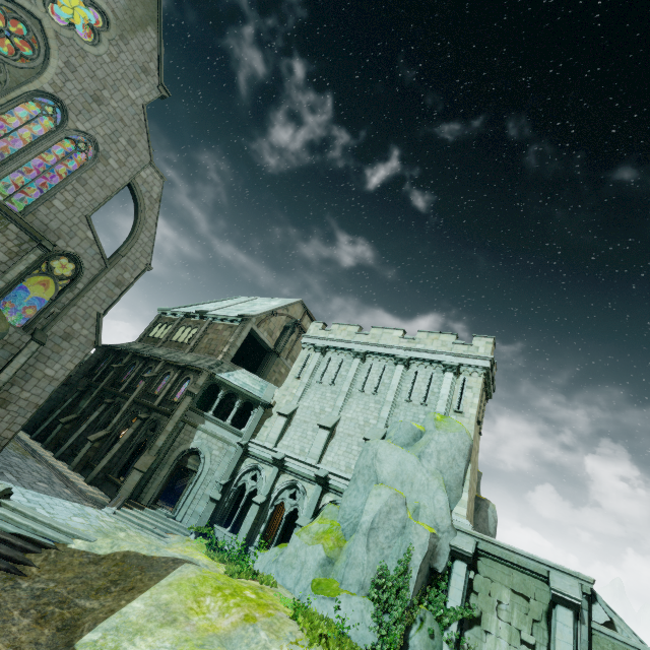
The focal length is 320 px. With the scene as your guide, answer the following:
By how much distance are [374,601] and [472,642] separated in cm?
402

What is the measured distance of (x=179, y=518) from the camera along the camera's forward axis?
1945 cm

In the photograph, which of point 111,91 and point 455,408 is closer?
point 455,408

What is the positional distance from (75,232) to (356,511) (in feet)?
76.7

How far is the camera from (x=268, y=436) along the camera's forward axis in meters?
21.5

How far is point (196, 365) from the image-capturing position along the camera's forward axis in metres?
24.1

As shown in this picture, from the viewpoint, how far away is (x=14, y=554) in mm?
10344

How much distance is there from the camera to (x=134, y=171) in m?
23.3

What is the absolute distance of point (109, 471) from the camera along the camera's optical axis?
20484 mm

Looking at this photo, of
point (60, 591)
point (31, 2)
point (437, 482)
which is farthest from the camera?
point (31, 2)

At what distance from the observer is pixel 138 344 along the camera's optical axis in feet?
102

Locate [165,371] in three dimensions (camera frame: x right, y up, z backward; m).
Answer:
(-12.48, -3.61, -25.36)

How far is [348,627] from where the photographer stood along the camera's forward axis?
1130cm

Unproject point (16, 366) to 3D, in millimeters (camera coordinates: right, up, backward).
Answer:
(-17057, -2276, -17984)

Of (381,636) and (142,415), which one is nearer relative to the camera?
(381,636)

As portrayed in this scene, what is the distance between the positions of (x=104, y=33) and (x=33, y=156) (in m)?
9.82

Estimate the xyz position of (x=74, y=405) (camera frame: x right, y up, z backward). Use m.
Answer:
(-20.87, -6.73, -27.09)

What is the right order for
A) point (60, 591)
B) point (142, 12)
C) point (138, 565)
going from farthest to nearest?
point (142, 12) > point (138, 565) > point (60, 591)

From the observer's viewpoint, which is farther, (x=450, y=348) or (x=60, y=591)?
(x=450, y=348)

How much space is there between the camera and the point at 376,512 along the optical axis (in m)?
13.7

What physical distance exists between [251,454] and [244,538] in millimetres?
5291

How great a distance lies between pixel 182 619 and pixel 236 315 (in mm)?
21129

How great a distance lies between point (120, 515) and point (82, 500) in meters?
2.12
